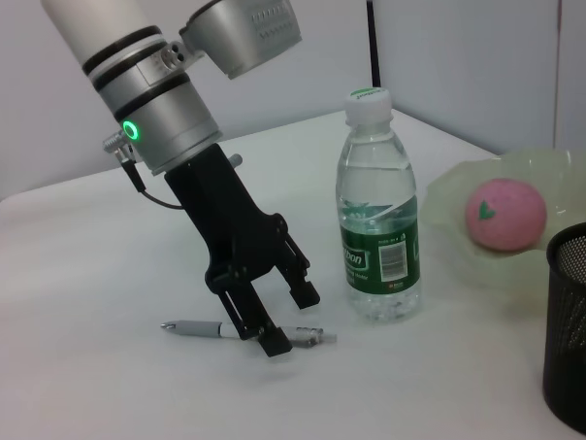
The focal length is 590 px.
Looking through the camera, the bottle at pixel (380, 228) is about 0.42 meters away.
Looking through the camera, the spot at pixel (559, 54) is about 0.59 meters away.
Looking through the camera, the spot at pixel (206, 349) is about 0.47 meters away.
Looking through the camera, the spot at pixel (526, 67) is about 0.64 meters away.
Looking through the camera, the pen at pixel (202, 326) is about 0.48 meters away.
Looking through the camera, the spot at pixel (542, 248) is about 0.52 meters away.
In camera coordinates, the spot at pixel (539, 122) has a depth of 0.65 meters.
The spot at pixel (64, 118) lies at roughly 0.85 meters from the camera.
